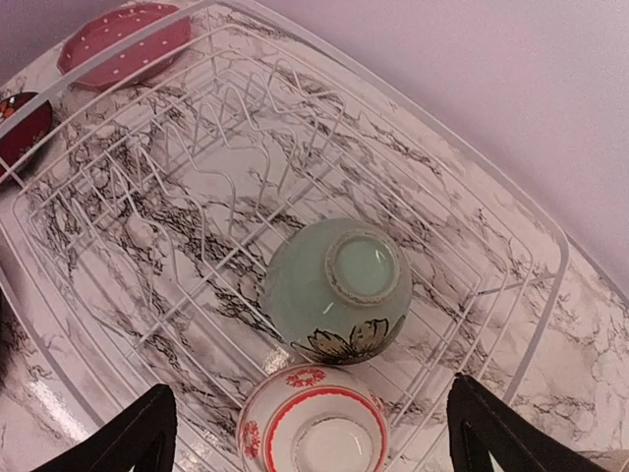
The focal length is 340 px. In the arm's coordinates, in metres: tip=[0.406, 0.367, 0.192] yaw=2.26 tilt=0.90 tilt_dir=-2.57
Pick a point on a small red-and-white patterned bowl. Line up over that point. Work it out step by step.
Small red-and-white patterned bowl: pixel (311, 418)
Going straight down, the gripper lands at: (280, 393)
Offset right in the picture ~ 0.017 m
Offset up in the picture ~ -0.015 m
Picture right, in the arm's axes = (cos(yaw), sin(yaw)) = (cos(2.26), sin(2.26)) = (-0.636, 0.772)
Picture up, in the arm's axes = (-sin(yaw), cos(yaw)) = (-0.772, -0.636)
Move = offset right * picture right + offset up * picture up = 0.017 * (-0.636, 0.772) + (-0.015) * (-0.772, -0.636) = (0.001, 0.023) m
Goal = tip + move = (0.406, 0.367) + (0.001, 0.023) = (0.407, 0.390) m
Distance to move = sqrt(0.001**2 + 0.023**2) = 0.023 m
Lined up already (within 0.02 m)? 0.023 >= 0.02, so no
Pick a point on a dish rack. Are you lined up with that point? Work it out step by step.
Dish rack: pixel (158, 206)
Going straight down, the gripper lands at: (280, 393)
Offset right in the picture ~ -0.116 m
Offset up in the picture ~ 0.160 m
Picture right, in the arm's axes = (cos(yaw), sin(yaw)) = (cos(2.26), sin(2.26)) = (-0.636, 0.772)
Picture up, in the arm's axes = (-sin(yaw), cos(yaw)) = (-0.772, -0.636)
Move = offset right * picture right + offset up * picture up = -0.116 * (-0.636, 0.772) + 0.160 * (-0.772, -0.636) = (-0.050, -0.191) m
Goal = tip + move = (0.406, 0.367) + (-0.050, -0.191) = (0.356, 0.176) m
Distance to move = sqrt((-0.050)**2 + (-0.191)**2) = 0.197 m
Lined up (within 0.02 m)? 0.197 >= 0.02, so no
